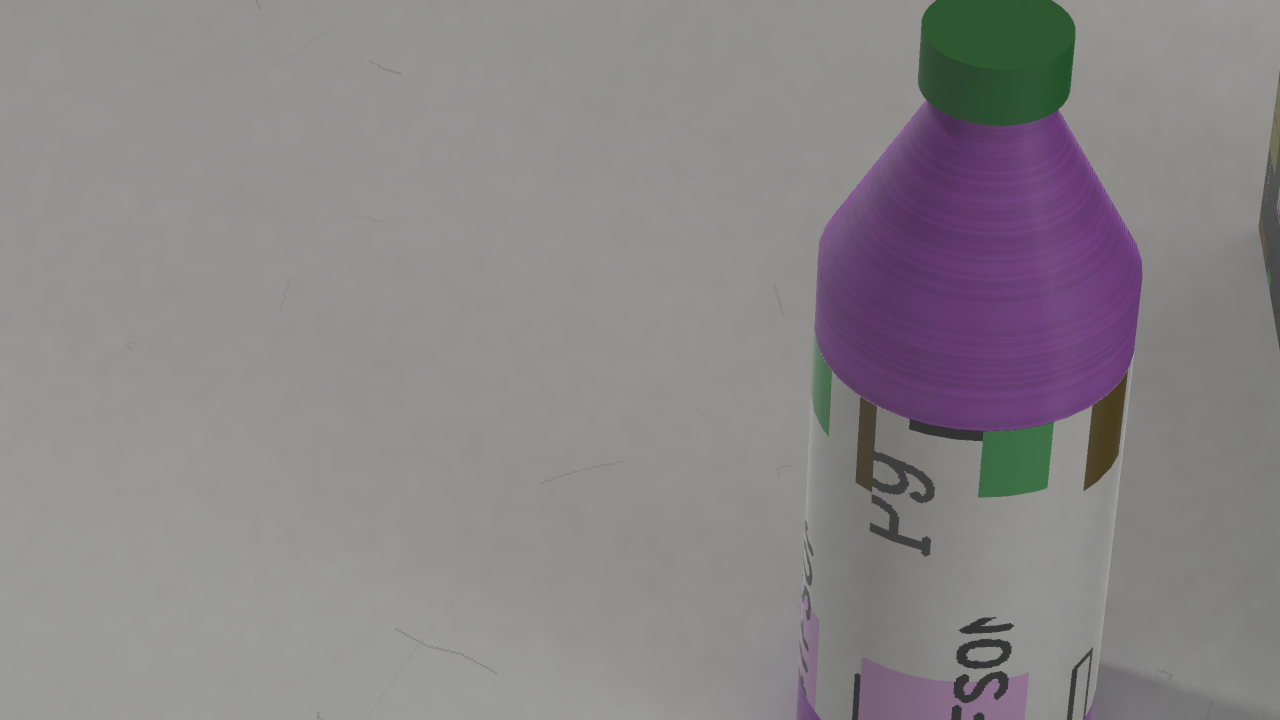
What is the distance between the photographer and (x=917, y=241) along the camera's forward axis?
0.720 m

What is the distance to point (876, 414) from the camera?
0.738 metres

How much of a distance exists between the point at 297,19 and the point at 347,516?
22.3cm

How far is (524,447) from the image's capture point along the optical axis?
89.9 centimetres

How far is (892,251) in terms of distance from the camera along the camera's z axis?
28.49 inches

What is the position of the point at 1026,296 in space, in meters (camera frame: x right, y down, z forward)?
(0.076, -0.012, 0.718)

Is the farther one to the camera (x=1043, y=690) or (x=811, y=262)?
(x=811, y=262)

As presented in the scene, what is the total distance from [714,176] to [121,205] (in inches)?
6.29

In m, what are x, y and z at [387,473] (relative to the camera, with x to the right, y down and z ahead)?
(-0.062, 0.028, 0.891)

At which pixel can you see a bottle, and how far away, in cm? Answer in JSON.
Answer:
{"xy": [968, 396], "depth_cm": 72.5}

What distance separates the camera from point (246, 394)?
915 mm

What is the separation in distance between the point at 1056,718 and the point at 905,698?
0.036m

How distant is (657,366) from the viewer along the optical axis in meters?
0.925

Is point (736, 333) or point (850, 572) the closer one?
point (850, 572)

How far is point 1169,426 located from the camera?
2.977 feet

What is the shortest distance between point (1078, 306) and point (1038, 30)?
0.056 meters

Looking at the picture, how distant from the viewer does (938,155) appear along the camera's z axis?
717 millimetres

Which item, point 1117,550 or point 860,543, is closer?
point 860,543
